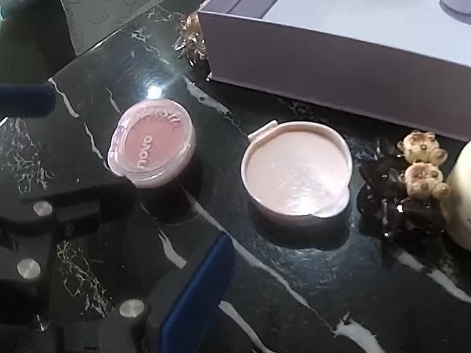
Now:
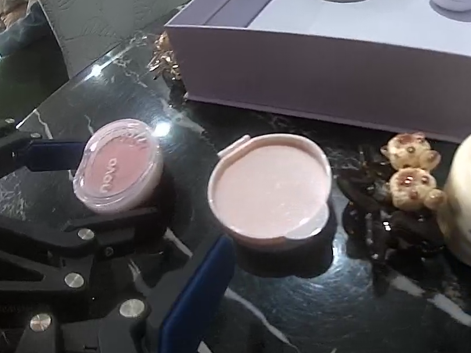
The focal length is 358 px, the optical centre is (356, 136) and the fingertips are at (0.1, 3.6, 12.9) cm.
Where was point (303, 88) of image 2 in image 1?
[326, 80]
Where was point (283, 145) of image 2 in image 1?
[308, 132]
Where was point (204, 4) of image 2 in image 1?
out of view
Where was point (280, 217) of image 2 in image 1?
[306, 198]
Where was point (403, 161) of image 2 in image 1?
[416, 156]
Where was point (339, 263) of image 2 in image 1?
[354, 238]
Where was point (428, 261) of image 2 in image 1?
[428, 241]
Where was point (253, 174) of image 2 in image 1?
[281, 157]
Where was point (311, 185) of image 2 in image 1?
[334, 170]
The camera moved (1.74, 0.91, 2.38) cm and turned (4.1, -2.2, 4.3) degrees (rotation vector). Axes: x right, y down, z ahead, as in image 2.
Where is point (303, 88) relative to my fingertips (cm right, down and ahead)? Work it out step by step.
In image 1: (326, 80)
Lens distortion: small
Corrected for the turn = (326, 80) rotated by (-4.1, 2.2, -4.3) degrees = (337, 108)
Disparity in x = 337 - 303 = 34 px
Pixels from centre = 337 - 356 = -19 px
Depth = (focal length × move right - pixels from centre × move ahead) / disparity = (358 × 1.74 - (-19) × 2.38) / 34 = (622.92 - (-45.22)) / 34 = 668.14 / 34 = 19.7 cm
Right of the camera = (x - centre x) × depth / focal length = (303 - 356) × 19.7 / 358 = -2.9 cm
Down from the camera = (y - centre y) × depth / focal length = (88 - 136) × 19.7 / 358 = -2.6 cm
From the fingertips = (right, down, depth) - fingertips = (-2.9, -2.6, 19.7) - (0.1, 3.6, 12.9) = (-3.0, -6.2, 6.8) cm
Between the fingers? no
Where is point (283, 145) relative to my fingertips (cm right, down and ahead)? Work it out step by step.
In image 1: (308, 132)
Lens distortion: small
Corrected for the turn = (308, 132) rotated by (-4.1, 2.2, -4.3) degrees = (323, 161)
Disparity in x = 323 - 283 = 40 px
Pixels from centre = 323 - 356 = -33 px
Depth = (focal length × move right - pixels from centre × move ahead) / disparity = (358 × 1.74 - (-33) × 2.38) / 40 = (622.92 - (-78.54)) / 40 = 701.46 / 40 = 17.5 cm
Right of the camera = (x - centre x) × depth / focal length = (283 - 356) × 17.5 / 358 = -3.6 cm
Down from the camera = (y - centre y) × depth / focal length = (145 - 136) × 17.5 / 358 = 0.4 cm
From the fingertips = (right, down, depth) - fingertips = (-3.6, 0.4, 17.5) - (0.1, 3.6, 12.9) = (-3.7, -3.2, 4.6) cm
Between the fingers? no
